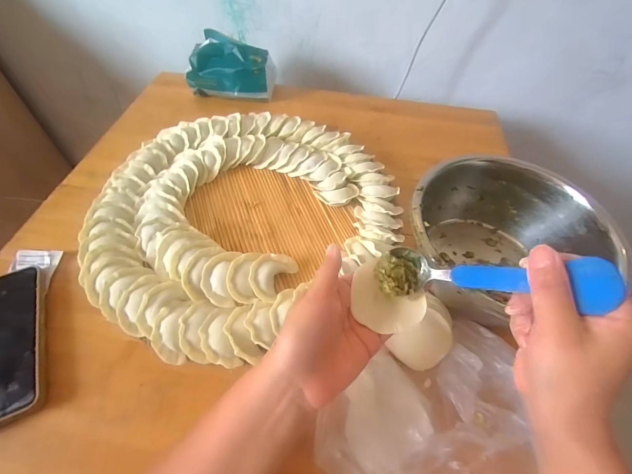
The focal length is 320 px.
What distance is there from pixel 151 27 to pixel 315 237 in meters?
0.663

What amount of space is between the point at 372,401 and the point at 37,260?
1.378 feet

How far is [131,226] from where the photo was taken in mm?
397

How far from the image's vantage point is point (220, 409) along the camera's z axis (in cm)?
22.1

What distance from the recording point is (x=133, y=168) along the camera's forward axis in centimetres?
44.8

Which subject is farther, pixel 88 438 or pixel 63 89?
pixel 63 89

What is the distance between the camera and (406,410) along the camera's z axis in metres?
0.298

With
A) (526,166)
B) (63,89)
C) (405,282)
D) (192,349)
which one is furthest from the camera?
(63,89)

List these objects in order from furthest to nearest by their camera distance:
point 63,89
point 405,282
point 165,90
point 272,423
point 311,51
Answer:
point 63,89 → point 311,51 → point 165,90 → point 405,282 → point 272,423

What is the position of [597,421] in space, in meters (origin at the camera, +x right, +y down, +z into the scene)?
(0.170, 0.111, 0.191)

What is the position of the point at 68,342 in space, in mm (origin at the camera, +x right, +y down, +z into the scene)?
(-260, 111, 333)

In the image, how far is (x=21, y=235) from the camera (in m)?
0.403

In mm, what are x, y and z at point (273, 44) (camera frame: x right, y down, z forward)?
(-93, -418, 690)

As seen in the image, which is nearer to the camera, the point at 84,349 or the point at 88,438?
the point at 88,438

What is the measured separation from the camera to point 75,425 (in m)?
0.293

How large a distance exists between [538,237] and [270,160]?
1.253 ft

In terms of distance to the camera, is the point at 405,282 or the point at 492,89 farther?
the point at 492,89

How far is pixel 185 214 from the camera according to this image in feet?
1.394

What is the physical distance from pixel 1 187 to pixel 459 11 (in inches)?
48.42

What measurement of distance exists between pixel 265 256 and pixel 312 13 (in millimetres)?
566

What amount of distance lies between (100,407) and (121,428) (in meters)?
0.031

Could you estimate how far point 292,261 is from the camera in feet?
1.237

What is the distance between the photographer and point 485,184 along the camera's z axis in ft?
1.380
